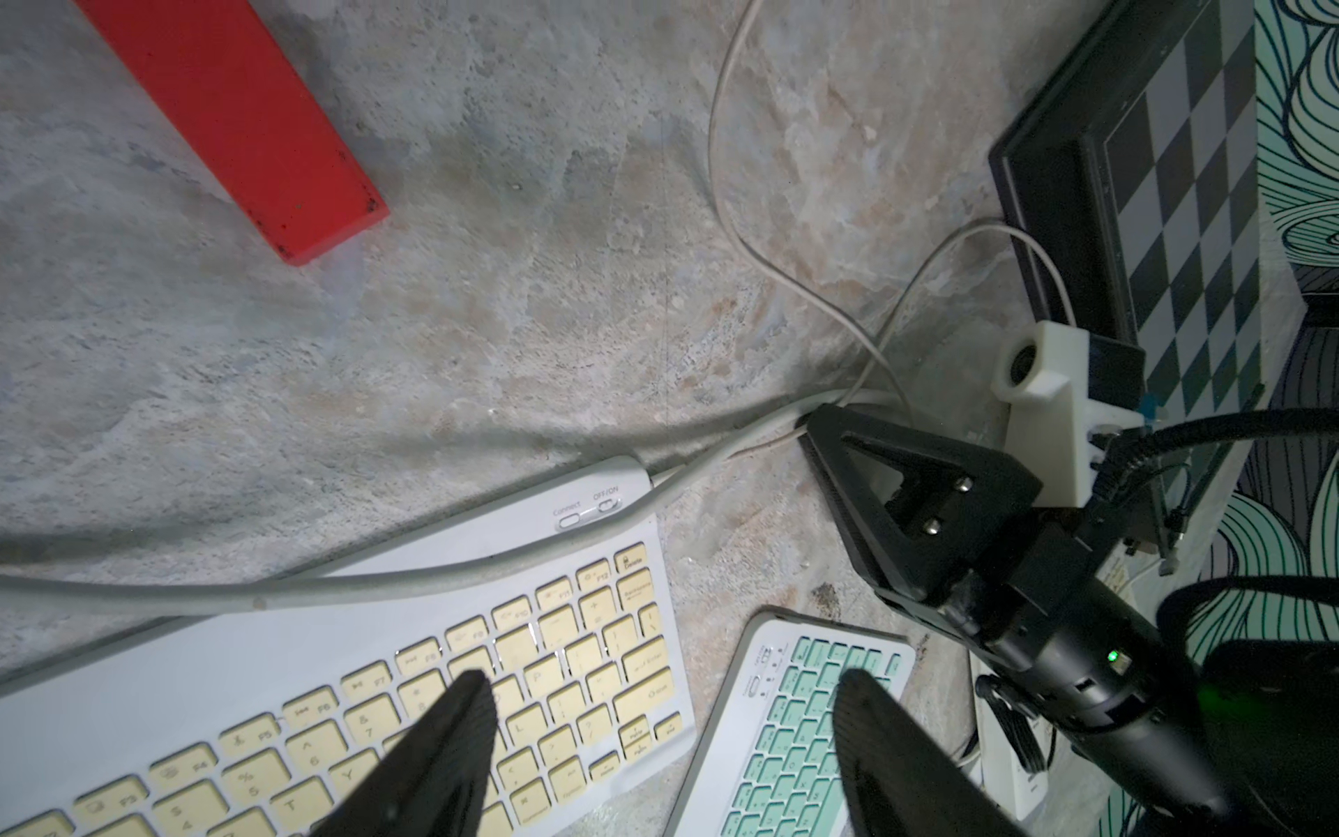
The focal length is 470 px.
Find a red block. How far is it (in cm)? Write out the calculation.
Location: (239, 123)
Edges: (187, 142), (288, 62)
Size in pixels = √((288 - 187)² + (142 - 62)²) = 129 px
Real size ≈ 2.9 cm
Depth = focal length · real size / size in pixels = 470 · 2.9 / 129 = 10.6 cm
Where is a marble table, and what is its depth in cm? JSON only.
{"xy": [508, 290], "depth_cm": 16.0}
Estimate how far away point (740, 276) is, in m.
0.20
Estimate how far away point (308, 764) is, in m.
0.16
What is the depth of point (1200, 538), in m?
0.55
